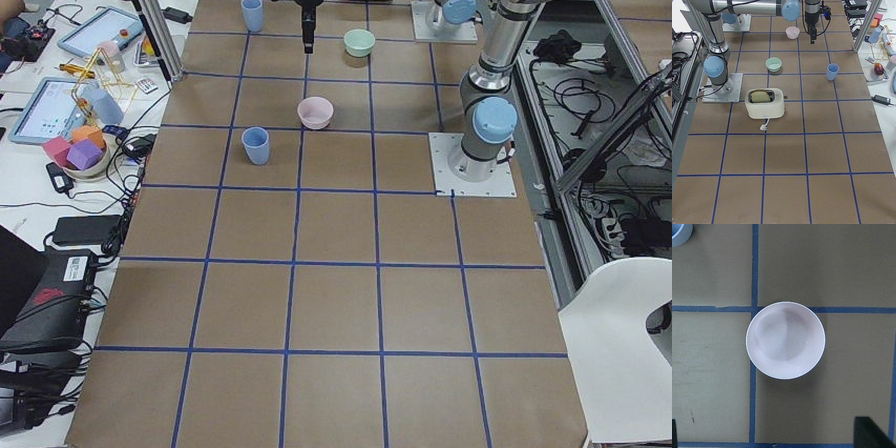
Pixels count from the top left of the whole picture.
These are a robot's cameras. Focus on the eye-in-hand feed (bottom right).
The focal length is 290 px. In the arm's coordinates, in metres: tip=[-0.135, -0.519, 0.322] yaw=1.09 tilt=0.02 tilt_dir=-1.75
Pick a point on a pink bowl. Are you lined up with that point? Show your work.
Pink bowl: at (785, 339)
Going straight down, the gripper lands at: (752, 333)
Gap right in the image ≈ 0.055 m
Gap up in the image ≈ -0.012 m
Image right, in the arm's axes = (cos(yaw), sin(yaw)) = (cos(1.09), sin(1.09)) = (0.462, 0.887)
Image up, in the arm's axes = (-sin(yaw), cos(yaw)) = (-0.887, 0.462)
Move = gap right × image right + gap up × image up = 0.055 × (0.462, 0.887) + (-0.012) × (-0.887, 0.462) = (0.036, 0.043) m
New position = tip + move = (-0.135, -0.519) + (0.036, 0.043) = (-0.099, -0.476) m
Distance to move = √(0.036² + 0.043²) = 0.056 m
Lined up (within 0.02 m)? 0.056 ≥ 0.02, so no
